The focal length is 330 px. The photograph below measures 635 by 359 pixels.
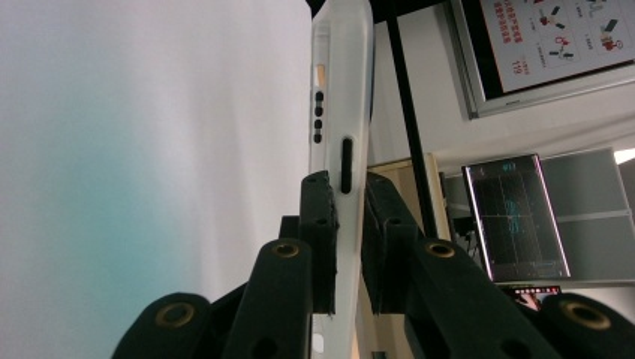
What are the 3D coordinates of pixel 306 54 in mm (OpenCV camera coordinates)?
(-15, -181, 472)

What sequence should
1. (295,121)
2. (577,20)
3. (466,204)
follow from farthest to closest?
1. (466,204)
2. (577,20)
3. (295,121)

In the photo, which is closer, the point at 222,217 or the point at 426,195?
the point at 222,217

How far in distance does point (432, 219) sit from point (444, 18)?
3.022 feet

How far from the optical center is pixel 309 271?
0.210ft

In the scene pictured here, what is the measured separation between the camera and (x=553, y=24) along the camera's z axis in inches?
49.19

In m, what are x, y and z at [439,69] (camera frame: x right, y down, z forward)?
(0.529, -0.473, 1.398)

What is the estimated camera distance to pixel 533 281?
1500 millimetres

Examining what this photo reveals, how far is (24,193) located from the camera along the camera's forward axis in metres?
0.126

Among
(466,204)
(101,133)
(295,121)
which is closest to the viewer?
(101,133)

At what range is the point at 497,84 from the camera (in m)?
1.299

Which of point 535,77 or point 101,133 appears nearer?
point 101,133

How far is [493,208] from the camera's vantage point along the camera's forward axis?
64.05 inches

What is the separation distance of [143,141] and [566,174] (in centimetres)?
205.0

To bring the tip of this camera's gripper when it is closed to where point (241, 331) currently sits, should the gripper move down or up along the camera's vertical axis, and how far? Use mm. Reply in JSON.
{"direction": "down", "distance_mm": 17}

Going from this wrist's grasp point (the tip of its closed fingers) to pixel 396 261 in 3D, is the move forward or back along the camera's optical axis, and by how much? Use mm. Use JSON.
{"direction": "back", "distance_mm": 35}

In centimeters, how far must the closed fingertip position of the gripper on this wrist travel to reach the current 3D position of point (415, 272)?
4.8

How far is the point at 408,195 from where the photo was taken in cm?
140.6

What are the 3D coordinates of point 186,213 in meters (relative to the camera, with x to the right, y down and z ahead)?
(-0.081, 0.021, 0.203)

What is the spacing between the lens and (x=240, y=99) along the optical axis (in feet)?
0.938

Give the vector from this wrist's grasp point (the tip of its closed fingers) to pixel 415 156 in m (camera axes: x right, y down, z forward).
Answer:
(0.334, -0.086, 1.016)

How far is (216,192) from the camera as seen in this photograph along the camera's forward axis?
0.763 ft

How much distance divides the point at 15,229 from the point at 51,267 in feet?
0.064

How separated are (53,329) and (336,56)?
0.148 meters

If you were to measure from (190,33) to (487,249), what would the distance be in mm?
1716

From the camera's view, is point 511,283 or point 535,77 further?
point 511,283

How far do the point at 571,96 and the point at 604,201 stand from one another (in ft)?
2.503
